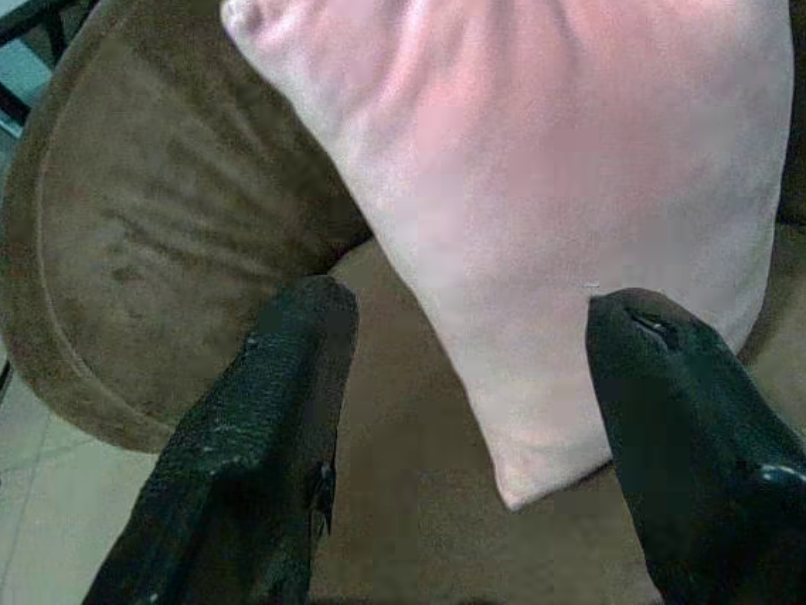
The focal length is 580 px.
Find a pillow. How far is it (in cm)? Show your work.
Location: (546, 108)
Opposite edges: (385, 248), (786, 11)
Apparent span = √((786 − 385)² + (248 − 11)²) = 466 px
Physical span ≈ 23.1 cm
Distance = focal length × physical span ÷ apparent span = 580 × 23.1 ÷ 466 = 28.8 cm
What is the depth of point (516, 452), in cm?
42.2
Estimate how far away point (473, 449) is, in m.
0.495
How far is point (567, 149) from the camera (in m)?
0.269
